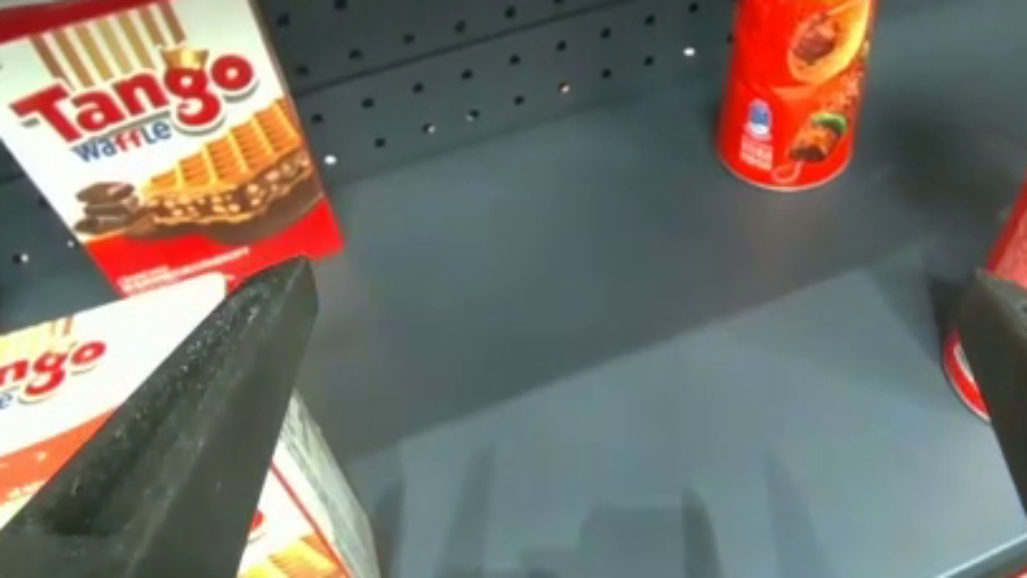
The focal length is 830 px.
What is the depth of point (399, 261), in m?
0.384
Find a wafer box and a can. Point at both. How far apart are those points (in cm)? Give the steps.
Wafer box: pixel (102, 41), depth ≈ 27.8 cm
Can: pixel (786, 132), depth ≈ 37.1 cm
Difference across the image ≈ 25.4 cm
Depth difference = 37.1 - 27.8 = 9.3 cm
Total distance = √(difference across the image² + depth difference²) = √(25.4² + 9.3²) = 27.0 cm
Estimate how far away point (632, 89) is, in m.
0.448
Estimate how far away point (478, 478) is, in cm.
31.2
